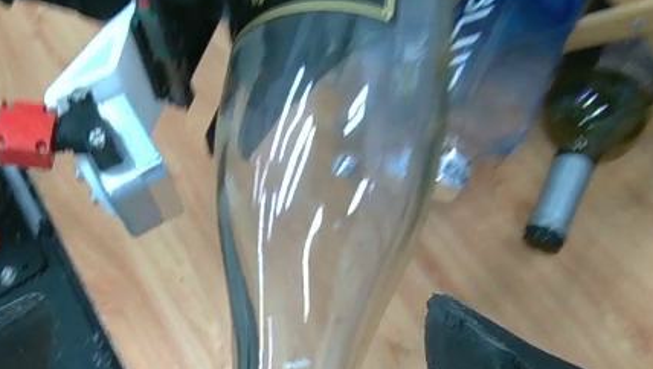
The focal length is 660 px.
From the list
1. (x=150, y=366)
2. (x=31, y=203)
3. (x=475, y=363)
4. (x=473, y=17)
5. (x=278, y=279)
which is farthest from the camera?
(x=31, y=203)

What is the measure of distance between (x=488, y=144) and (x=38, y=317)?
0.337 meters

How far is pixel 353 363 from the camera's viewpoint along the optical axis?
20.3 cm

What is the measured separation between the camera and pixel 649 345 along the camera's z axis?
51.6 cm

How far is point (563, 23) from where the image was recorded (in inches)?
18.39

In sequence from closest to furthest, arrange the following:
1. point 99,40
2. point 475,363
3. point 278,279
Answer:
point 475,363, point 278,279, point 99,40

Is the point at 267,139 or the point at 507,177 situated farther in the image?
the point at 507,177

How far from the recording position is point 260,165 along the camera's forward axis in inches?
8.20

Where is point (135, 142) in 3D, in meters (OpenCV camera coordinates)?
(-0.066, -0.014, 0.220)

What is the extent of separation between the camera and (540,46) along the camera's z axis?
1.485 ft

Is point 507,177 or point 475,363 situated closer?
point 475,363

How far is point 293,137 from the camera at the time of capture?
20.8cm

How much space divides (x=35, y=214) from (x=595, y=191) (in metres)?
0.510

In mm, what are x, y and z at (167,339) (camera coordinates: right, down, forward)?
(-138, 134, 550)

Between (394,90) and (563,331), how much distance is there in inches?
15.01

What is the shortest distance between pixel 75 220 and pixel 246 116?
450 millimetres

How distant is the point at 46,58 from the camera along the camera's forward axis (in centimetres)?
69.8

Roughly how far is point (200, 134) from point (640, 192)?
1.282 ft

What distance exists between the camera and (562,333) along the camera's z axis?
0.526 meters

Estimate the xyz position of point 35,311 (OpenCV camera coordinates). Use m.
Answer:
(-0.061, 0.027, 0.131)

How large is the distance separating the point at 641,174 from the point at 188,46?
1.493 ft

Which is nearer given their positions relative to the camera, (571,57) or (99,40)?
(99,40)

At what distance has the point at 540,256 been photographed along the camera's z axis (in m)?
0.553
